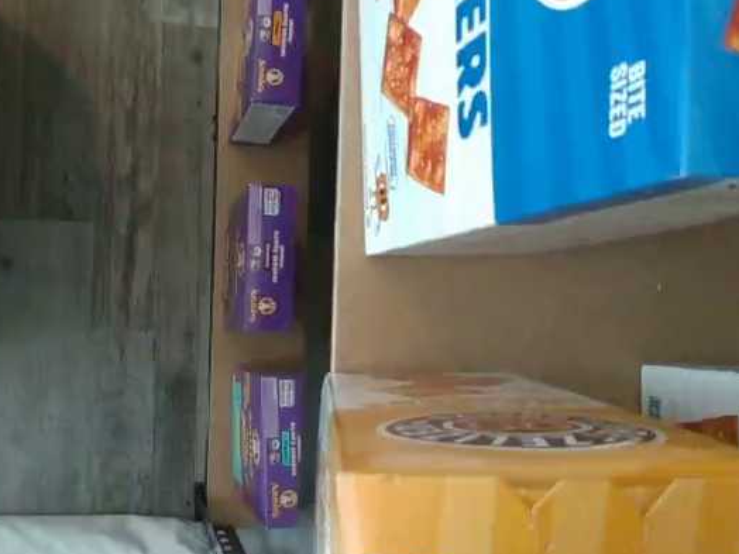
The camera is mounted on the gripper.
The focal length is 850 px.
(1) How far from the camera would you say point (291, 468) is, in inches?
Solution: 30.8 in.
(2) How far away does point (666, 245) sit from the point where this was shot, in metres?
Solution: 0.380 m.
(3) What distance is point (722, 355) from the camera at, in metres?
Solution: 0.384 m.
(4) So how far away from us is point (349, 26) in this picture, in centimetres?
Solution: 35.3 cm.
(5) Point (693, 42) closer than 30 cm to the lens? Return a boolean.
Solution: True
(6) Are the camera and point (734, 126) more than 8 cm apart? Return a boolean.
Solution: True
